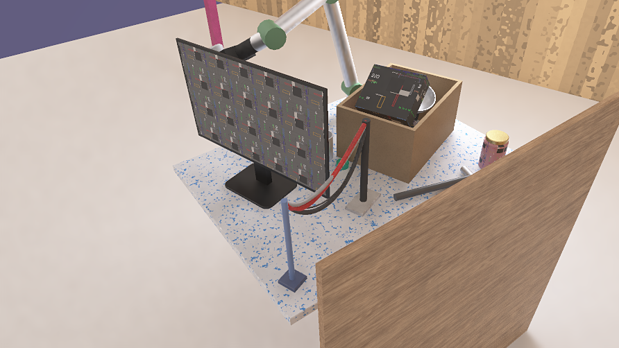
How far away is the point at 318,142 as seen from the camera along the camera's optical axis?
129.6 centimetres

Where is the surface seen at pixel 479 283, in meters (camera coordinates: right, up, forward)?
(0.508, -0.327, 1.371)

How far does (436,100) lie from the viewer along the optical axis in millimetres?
1801

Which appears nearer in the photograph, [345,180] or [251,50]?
[345,180]

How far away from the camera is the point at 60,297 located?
7.604 feet

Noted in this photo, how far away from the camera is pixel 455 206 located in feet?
3.36

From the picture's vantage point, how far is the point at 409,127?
1.48m

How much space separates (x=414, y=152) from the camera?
1533 mm

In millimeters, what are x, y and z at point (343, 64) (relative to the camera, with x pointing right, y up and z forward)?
(134, 426, 1787)

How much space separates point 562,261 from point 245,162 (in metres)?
1.73

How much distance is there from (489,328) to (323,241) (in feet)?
2.55

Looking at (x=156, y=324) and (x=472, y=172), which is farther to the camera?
(x=156, y=324)

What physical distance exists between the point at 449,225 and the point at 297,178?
0.55 meters

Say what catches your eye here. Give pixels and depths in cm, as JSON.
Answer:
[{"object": "jar", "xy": [493, 148], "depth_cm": 155.5}, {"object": "hammer", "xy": [433, 186], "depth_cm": 154.3}, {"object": "monitor", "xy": [259, 123], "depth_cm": 142.6}, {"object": "box", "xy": [393, 94], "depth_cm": 158.5}]

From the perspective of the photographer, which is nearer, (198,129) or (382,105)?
(382,105)

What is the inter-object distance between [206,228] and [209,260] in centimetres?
24.8

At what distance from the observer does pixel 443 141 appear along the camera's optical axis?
1777 mm

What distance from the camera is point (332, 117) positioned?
1.96 m
